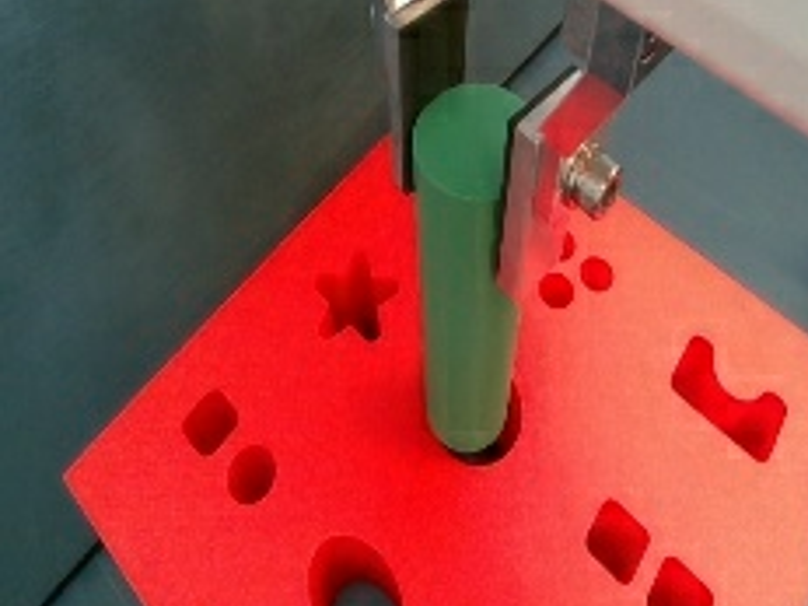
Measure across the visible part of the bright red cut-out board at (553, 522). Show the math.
Actual size ≈ 25.1 cm
Opposite edges: (148, 389), (806, 605)
Size in the image = √((806 − 148)² + (605 − 389)²) = 693 px
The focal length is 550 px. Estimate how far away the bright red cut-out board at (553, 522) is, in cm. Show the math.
Depth = focal length × actual size / size in the image = 550 × 25.1 / 693 = 19.9 cm
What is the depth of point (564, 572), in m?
0.190
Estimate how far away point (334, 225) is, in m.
0.255
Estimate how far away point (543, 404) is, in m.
0.217
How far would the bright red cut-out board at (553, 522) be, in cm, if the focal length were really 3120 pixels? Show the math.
Depth = focal length × actual size / size in the image = 3120 × 25.1 / 693 = 113.0 cm
